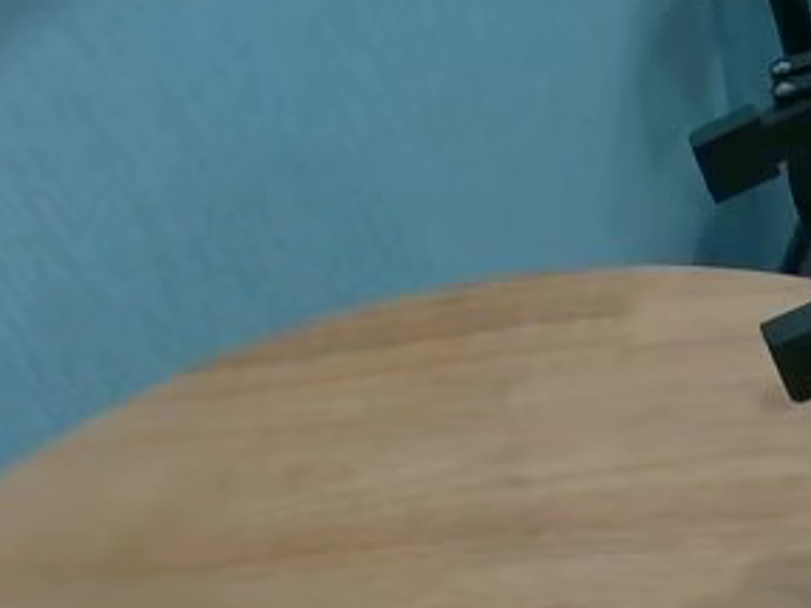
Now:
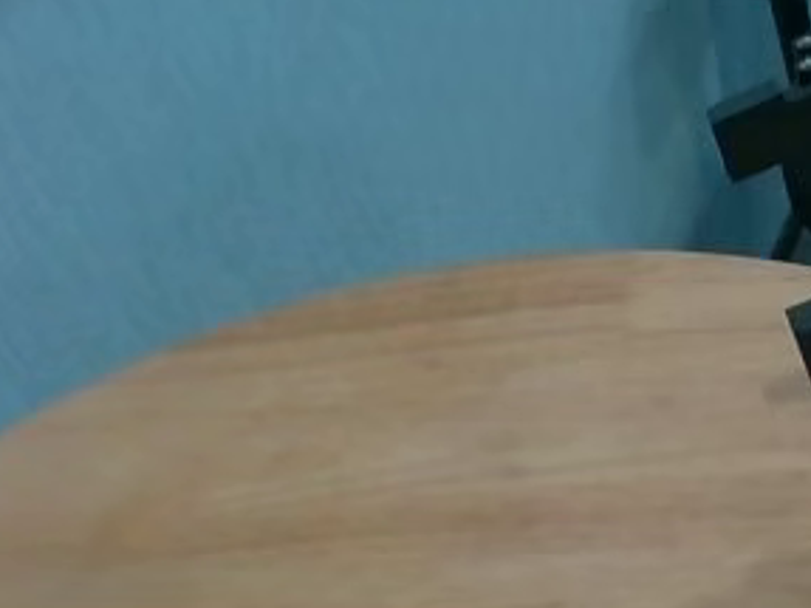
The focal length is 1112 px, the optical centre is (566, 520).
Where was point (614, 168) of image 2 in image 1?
[622, 180]
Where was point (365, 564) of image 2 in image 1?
[378, 573]
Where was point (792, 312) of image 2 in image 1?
[766, 326]
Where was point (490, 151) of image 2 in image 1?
[498, 168]
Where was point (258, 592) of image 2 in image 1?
[276, 602]
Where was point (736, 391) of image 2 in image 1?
[731, 399]
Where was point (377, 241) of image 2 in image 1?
[388, 260]
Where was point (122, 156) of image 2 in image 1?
[140, 186]
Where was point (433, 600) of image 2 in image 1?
[443, 607]
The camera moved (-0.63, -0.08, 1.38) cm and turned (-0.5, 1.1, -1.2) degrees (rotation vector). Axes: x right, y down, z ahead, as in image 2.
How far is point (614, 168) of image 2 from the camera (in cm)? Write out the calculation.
Match in image 1: (622, 180)
Lens distortion: small
Without the rotation = (622, 180) rotated by (0.5, -1.1, 1.2) degrees = (608, 171)
Disparity in x = 608 - 614 = -6 px, too small to triangulate
Estimated depth ≈ 108.1 cm
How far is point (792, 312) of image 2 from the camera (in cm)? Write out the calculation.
Match in image 1: (766, 326)
Lens distortion: small
Without the rotation = (766, 326) rotated by (0.5, -1.1, 1.2) degrees = (748, 321)
Disparity in x = 748 - 792 = -44 px
Pixels from centre = 748 - 566 = 182 px
Depth = (focal length × move right - pixels from centre × move ahead) / disparity = (1112 × (-0.63) - 182 × 1.38) / (-44) = (-700.56 - 251.16) / (-44) = -951.72 / (-44) = 21.6 cm
